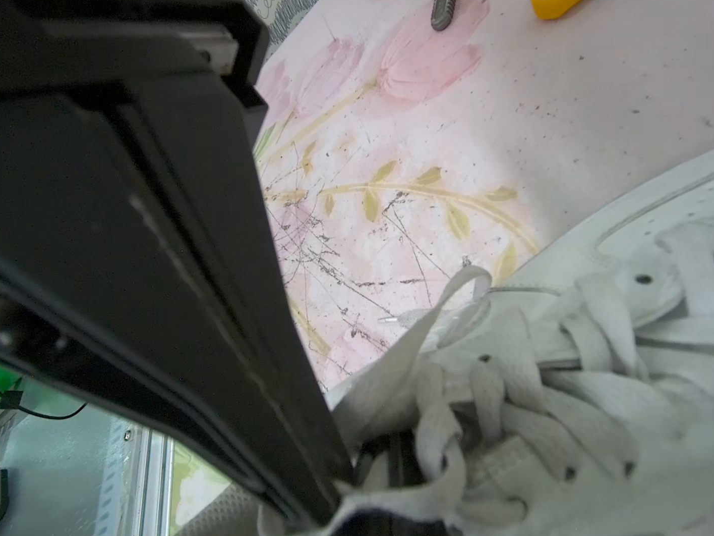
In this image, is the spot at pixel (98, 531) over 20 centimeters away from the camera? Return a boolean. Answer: true
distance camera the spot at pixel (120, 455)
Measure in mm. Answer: 397 millimeters from the camera.
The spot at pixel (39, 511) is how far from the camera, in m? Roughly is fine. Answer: Roughly 0.48 meters.
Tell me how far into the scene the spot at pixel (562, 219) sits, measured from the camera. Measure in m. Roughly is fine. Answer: Roughly 0.17 meters from the viewpoint.
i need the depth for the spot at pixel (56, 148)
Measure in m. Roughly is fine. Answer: Depth: 0.05 meters.
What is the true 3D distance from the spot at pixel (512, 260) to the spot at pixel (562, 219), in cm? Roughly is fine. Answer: Around 3 centimeters.
